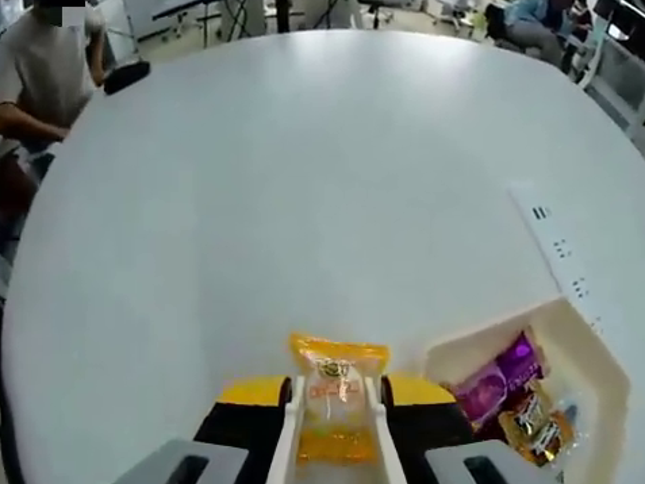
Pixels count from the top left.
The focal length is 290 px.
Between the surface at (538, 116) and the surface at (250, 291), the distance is 46.8 cm.
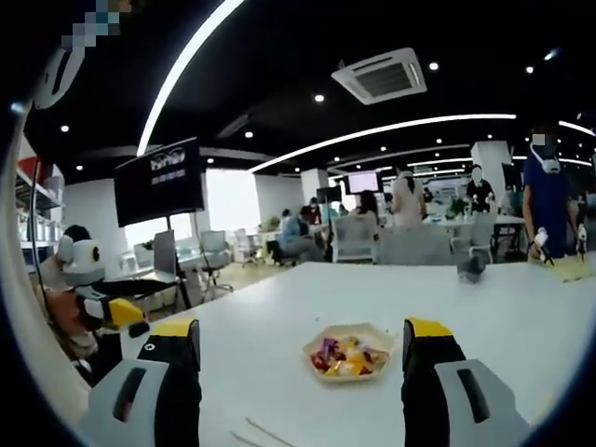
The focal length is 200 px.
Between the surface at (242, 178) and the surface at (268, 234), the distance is 236.3 cm.
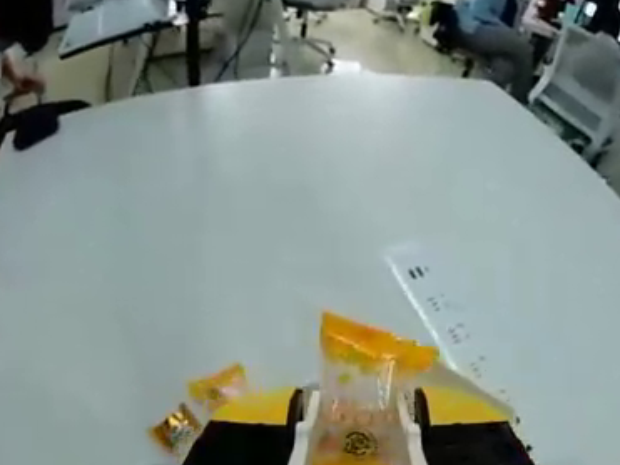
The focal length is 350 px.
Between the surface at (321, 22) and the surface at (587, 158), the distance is 297.9 cm.
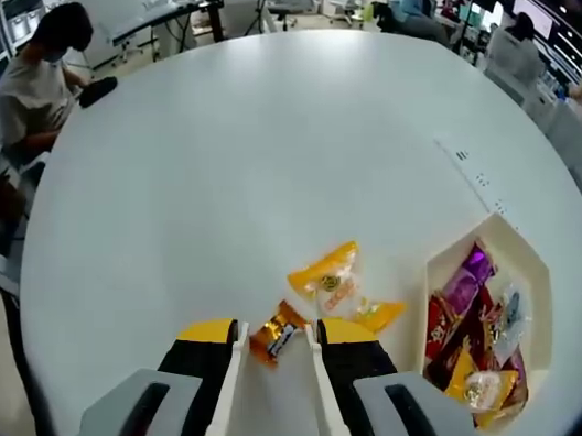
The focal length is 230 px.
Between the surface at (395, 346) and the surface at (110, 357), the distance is 22.0 cm.
